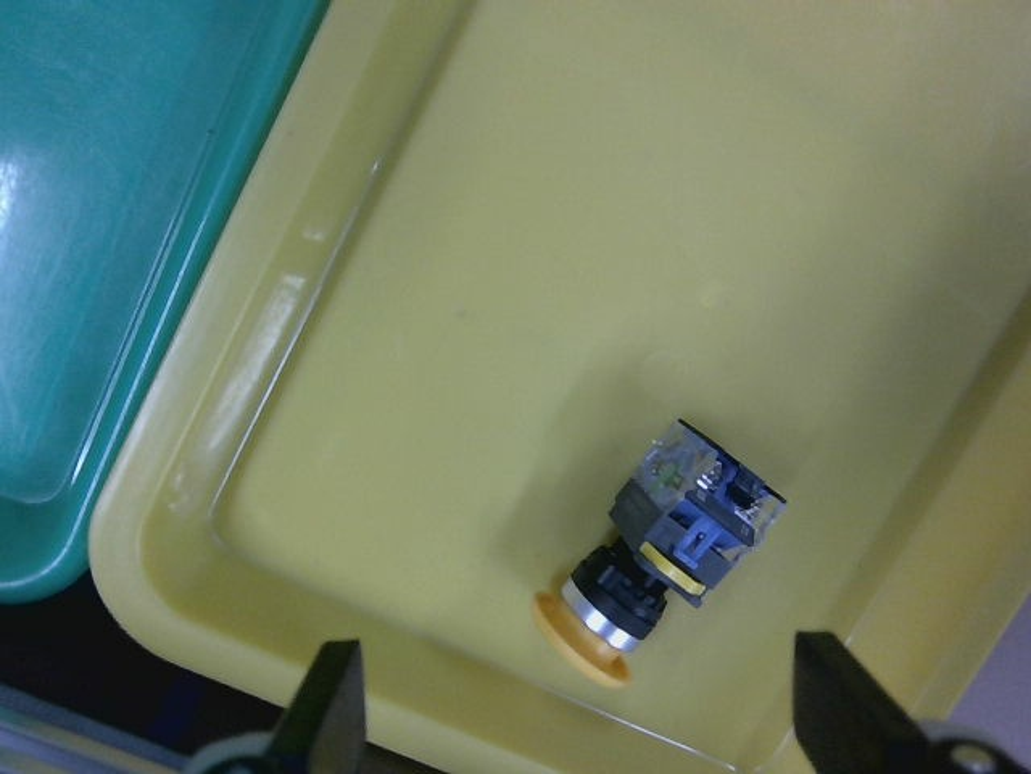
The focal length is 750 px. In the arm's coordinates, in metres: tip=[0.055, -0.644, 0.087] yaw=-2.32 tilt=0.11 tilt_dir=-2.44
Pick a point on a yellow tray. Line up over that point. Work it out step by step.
Yellow tray: pixel (553, 229)
Where the gripper would land: (525, 531)
Gap right in the picture ≈ 0.010 m
Gap up in the picture ≈ 0.097 m
Picture right, in the arm's axes = (cos(yaw), sin(yaw)) = (cos(-2.32), sin(-2.32)) = (-0.681, -0.732)
Picture up, in the arm's axes = (-sin(yaw), cos(yaw)) = (0.732, -0.681)
Move = gap right × picture right + gap up × picture up = 0.010 × (-0.681, -0.732) + 0.097 × (0.732, -0.681) = (0.064, -0.073) m
New position = tip + move = (0.055, -0.644) + (0.064, -0.073) = (0.119, -0.717) m
Distance to move = √(0.064² + (-0.073)²) = 0.097 m
Lined up already (within 0.02 m)? 0.097 ≥ 0.02, so no
